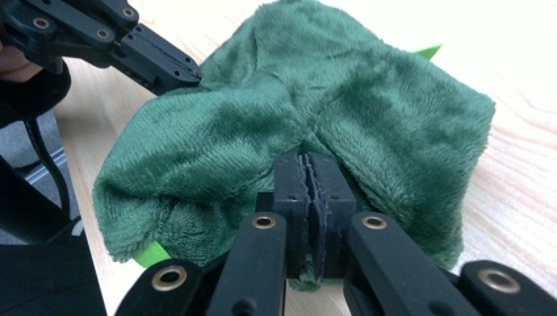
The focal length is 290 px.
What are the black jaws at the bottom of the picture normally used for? gripping and picking things up
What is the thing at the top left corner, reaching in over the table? a black mechanical gripper
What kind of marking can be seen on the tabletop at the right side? wood grain lines
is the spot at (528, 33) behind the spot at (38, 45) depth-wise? Yep
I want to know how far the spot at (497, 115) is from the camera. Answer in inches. 6.2
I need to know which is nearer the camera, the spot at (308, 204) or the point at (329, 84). spot at (308, 204)
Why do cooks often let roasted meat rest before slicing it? Resting helps the meat keep more of its juices when it is cut.
